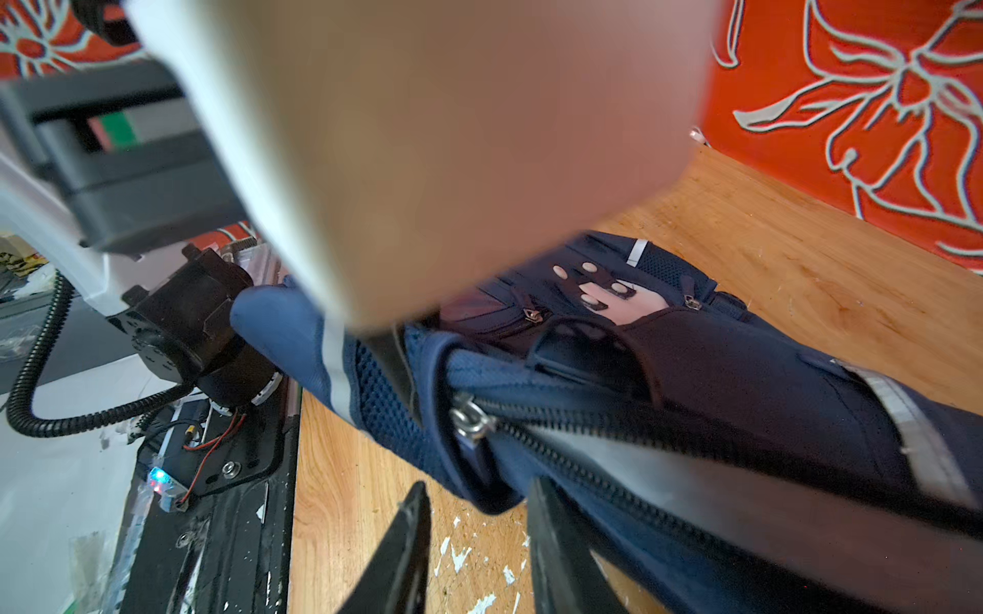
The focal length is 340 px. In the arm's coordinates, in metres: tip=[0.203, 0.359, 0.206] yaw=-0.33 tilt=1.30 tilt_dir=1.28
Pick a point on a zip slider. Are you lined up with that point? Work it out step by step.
Zip slider: pixel (471, 420)
Going straight down, the gripper lands at: (479, 505)
Offset right in the picture ≈ 0.001 m
Offset up in the picture ≈ 0.011 m
Picture right, in the arm's axes = (cos(yaw), sin(yaw)) = (cos(-0.33), sin(-0.33)) = (0.946, -0.324)
Picture up, in the arm's axes = (-sin(yaw), cos(yaw)) = (0.324, 0.946)
Move = offset right * picture right + offset up * picture up = 0.001 * (0.946, -0.324) + 0.011 * (0.324, 0.946) = (0.005, 0.010) m
Target = tip + move = (0.203, 0.359) + (0.005, 0.010) = (0.208, 0.369) m
Length of the move = sqrt(0.005^2 + 0.010^2) = 0.011 m
Lined up (within 0.02 m)? 0.011 < 0.02, so yes
